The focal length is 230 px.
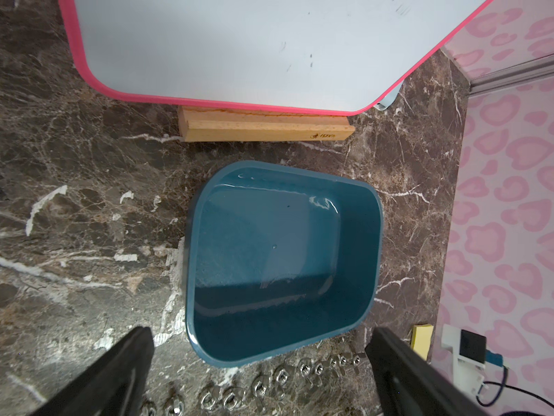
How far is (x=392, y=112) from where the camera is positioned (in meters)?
0.426

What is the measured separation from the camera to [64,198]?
0.171 metres

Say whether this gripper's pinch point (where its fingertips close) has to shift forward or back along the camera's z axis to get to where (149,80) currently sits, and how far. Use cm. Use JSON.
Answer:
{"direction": "forward", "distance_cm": 4.6}

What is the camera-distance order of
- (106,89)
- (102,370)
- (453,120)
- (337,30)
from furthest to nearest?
(453,120)
(337,30)
(106,89)
(102,370)

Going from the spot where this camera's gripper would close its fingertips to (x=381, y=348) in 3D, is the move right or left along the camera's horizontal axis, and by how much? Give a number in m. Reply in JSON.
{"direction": "right", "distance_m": 0.046}

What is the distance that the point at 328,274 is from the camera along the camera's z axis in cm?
35.2

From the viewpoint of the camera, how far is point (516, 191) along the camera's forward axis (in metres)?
0.597

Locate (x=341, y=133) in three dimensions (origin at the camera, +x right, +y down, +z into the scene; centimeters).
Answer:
(7.2, -7.8, 26.8)

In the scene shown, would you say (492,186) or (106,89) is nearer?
(106,89)

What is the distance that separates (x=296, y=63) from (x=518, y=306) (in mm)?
737

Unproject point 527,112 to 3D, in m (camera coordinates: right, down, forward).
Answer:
(0.595, -0.212, 0.600)

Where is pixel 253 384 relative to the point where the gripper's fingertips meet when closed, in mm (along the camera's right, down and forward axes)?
(-23, 155, 192)

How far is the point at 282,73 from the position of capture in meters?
0.179

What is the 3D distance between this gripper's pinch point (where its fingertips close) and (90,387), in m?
0.057

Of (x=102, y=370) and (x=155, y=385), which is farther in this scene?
(x=155, y=385)

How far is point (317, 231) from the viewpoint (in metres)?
0.332

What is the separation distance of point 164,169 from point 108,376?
6.93 inches

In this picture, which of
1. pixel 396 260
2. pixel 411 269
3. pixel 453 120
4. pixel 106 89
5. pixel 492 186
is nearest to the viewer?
pixel 106 89

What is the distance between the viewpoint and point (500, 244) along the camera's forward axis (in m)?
0.608

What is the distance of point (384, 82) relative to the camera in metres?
0.243

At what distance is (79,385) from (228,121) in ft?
0.550

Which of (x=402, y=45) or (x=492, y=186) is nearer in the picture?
(x=402, y=45)

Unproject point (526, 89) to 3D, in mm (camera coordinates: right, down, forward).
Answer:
(597, -265, 604)

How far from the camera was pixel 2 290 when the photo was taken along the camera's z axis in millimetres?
153

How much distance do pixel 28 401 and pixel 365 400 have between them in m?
0.485

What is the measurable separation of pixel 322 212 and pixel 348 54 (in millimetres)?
190

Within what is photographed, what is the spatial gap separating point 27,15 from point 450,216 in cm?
76.1
